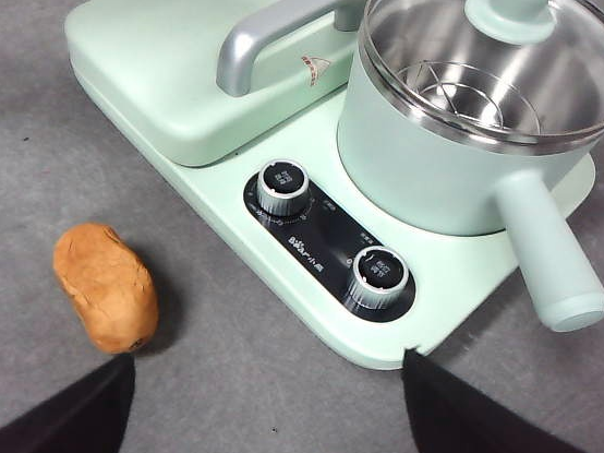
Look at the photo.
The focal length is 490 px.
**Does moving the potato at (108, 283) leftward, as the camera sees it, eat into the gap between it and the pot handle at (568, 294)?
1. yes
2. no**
2

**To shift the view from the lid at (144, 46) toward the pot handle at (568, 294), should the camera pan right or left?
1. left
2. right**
2

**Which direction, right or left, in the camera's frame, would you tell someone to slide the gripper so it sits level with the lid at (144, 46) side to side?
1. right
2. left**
2

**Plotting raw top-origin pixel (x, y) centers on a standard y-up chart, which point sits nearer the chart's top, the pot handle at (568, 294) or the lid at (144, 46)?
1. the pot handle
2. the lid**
1

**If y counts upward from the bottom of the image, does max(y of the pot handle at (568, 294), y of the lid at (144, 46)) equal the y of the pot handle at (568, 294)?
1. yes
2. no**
2

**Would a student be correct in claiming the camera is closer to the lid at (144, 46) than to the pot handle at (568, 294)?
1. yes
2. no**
2

